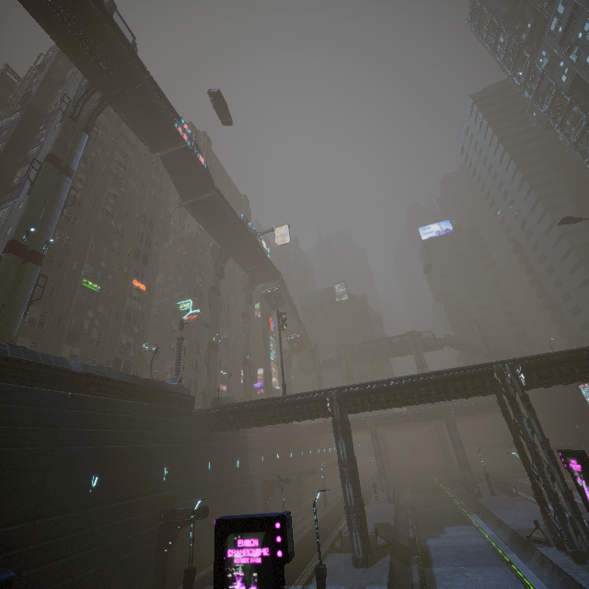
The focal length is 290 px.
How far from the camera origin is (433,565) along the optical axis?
2261 centimetres

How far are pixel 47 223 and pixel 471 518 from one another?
5022 centimetres

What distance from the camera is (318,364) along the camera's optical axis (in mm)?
69125

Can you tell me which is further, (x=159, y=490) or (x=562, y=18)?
(x=562, y=18)

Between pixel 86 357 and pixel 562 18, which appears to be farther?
pixel 562 18

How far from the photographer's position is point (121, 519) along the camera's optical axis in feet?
60.1

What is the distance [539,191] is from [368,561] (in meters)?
69.0

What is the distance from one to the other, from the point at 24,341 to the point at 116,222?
56.5 ft

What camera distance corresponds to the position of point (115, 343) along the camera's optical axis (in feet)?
106

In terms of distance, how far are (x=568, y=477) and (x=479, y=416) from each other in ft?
78.2

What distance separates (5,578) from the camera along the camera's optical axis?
10.0 meters

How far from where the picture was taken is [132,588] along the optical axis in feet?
59.0

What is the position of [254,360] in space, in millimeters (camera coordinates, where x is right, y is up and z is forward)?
(-9006, -14803, 66250)

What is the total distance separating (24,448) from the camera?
14344 millimetres

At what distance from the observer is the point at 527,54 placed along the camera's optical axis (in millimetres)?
47219

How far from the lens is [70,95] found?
35344mm

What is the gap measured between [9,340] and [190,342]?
2743 centimetres

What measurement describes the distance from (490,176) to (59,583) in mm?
94912

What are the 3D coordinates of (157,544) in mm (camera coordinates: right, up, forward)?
(-9303, -17009, 20047)

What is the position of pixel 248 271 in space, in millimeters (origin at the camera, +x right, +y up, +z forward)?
(-8575, 4244, 55438)

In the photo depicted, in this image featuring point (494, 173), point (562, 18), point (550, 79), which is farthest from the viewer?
point (494, 173)

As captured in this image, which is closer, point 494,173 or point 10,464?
point 10,464

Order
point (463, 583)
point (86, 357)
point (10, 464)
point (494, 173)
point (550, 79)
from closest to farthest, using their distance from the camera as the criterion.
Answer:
point (10, 464), point (463, 583), point (86, 357), point (550, 79), point (494, 173)
